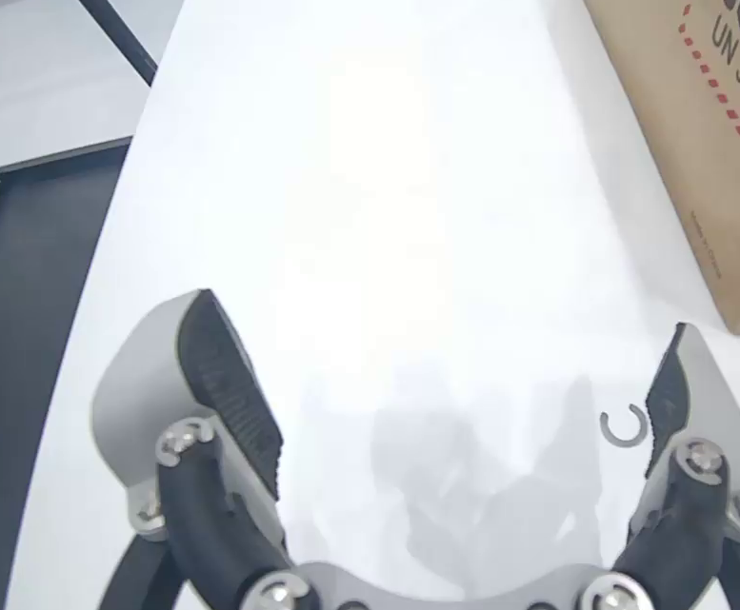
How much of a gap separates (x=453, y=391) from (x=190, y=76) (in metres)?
0.301

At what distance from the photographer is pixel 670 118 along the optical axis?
0.630ft

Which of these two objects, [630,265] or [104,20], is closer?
[630,265]

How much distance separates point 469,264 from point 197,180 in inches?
7.15

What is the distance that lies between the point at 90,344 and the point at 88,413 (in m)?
0.039

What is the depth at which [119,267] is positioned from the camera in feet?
0.933

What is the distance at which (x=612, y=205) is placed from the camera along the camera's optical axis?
0.699 ft

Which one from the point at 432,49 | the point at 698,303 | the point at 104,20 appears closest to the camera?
the point at 698,303

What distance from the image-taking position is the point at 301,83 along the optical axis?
1.028 ft

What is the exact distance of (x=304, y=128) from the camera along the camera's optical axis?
0.294m

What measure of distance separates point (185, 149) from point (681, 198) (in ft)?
0.973

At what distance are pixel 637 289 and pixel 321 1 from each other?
0.315 m

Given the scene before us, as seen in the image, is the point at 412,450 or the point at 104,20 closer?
the point at 412,450

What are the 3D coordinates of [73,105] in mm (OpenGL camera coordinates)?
(-930, 629, -1549)

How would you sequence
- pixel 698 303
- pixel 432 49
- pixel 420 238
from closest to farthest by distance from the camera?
pixel 698 303 → pixel 420 238 → pixel 432 49

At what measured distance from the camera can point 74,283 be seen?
65.3cm

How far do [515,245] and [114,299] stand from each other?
223mm

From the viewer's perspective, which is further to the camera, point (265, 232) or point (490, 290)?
point (265, 232)

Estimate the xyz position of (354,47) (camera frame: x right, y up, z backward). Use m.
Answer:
(-0.011, 0.178, -0.316)

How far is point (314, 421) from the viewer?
21.0 centimetres

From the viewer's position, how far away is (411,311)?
0.220m

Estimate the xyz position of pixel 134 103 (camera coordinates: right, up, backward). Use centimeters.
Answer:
(-71.2, 61.3, -148.0)

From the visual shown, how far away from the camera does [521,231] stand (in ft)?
0.726
